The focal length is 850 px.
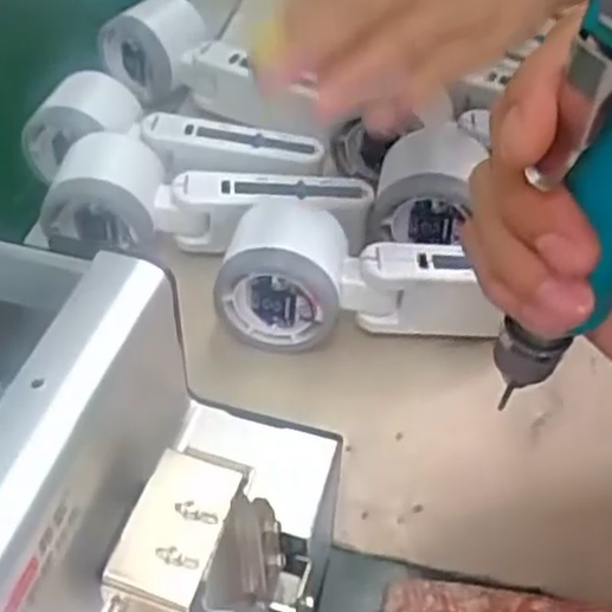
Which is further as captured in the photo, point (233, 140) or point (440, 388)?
point (233, 140)

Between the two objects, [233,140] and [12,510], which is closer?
[12,510]

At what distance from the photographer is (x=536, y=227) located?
9.61 inches

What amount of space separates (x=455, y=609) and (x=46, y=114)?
1.060 ft

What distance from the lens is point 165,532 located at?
0.763 feet

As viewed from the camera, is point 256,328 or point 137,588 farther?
point 256,328

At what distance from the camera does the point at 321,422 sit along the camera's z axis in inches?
15.09

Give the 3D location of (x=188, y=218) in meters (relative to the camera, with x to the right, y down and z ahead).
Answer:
(-0.061, -0.045, 0.434)

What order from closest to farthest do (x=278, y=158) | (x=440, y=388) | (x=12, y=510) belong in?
(x=12, y=510) → (x=440, y=388) → (x=278, y=158)

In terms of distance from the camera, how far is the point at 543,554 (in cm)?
34.4

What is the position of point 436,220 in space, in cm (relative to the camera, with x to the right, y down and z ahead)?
(6.3, -4.2, 42.8)

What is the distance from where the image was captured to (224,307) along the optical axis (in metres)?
0.400

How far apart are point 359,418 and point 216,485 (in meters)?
0.149

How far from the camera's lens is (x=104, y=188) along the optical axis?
15.91 inches

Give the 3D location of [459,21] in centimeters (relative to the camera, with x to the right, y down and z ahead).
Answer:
(6.1, -11.4, 34.9)

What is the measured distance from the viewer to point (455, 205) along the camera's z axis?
1.373 ft

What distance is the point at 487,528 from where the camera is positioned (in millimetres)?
352

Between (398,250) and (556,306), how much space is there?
147 millimetres

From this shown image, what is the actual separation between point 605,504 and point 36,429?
247 mm

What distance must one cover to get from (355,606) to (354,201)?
198mm

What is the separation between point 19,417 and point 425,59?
223mm

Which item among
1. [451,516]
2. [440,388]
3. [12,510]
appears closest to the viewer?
[12,510]

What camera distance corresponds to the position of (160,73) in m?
0.531
